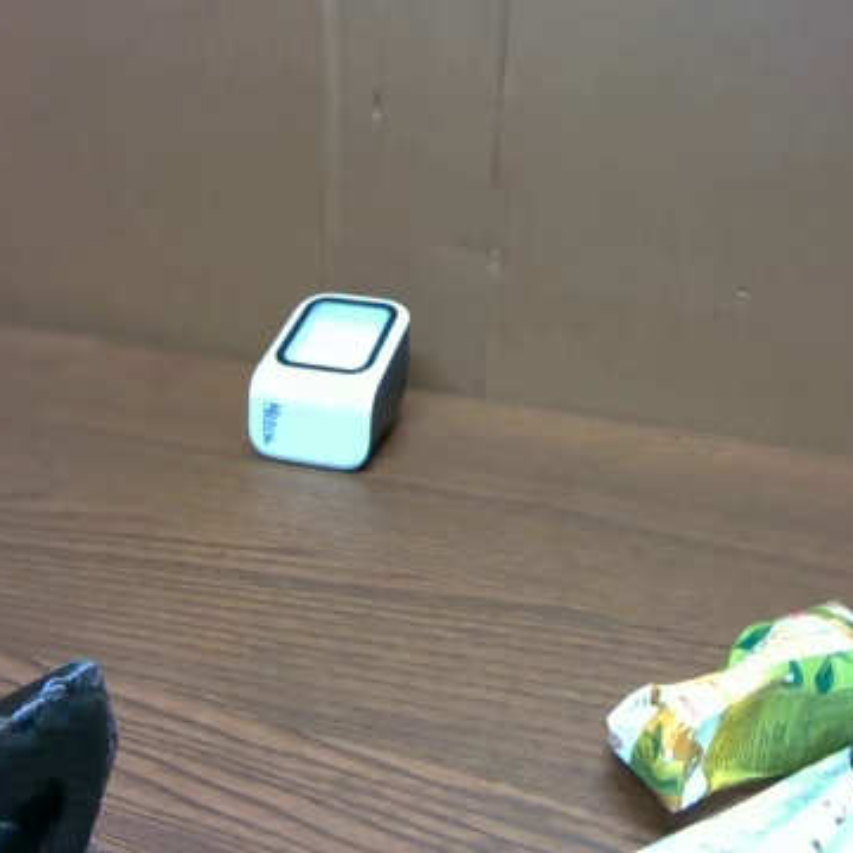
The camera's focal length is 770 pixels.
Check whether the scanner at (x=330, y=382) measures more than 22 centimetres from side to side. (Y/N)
N

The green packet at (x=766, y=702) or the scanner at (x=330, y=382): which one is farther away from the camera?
the scanner

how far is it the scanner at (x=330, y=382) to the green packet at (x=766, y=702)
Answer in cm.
around 34.3 centimetres

